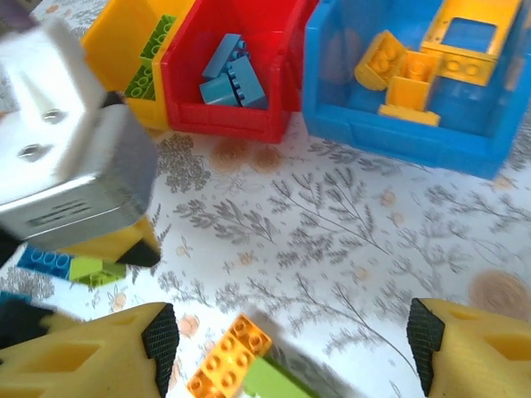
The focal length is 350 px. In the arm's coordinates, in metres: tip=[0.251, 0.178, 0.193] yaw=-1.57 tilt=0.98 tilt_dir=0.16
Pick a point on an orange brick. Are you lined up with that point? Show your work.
Orange brick: at (228, 358)
Spot straight below the gripper: (350, 356)
Offset right in the picture ≈ -0.084 m
Offset up in the picture ≈ -0.001 m
Picture right, in the arm's axes = (cos(yaw), sin(yaw)) = (cos(-1.57), sin(-1.57)) = (0.001, -1.000)
Picture up, in the arm's axes = (-sin(yaw), cos(yaw)) = (1.000, 0.001)
Move = offset right × picture right + offset up × picture up = -0.084 × (0.001, -1.000) + (-0.001) × (1.000, 0.001) = (-0.001, 0.084) m
Goal = tip + move = (0.251, 0.178) + (-0.001, 0.084) = (0.250, 0.262) m
Distance to move = √((-0.001)² + 0.084²) = 0.084 m
Lined up (within 0.02 m)? 0.084 ≥ 0.02, so no
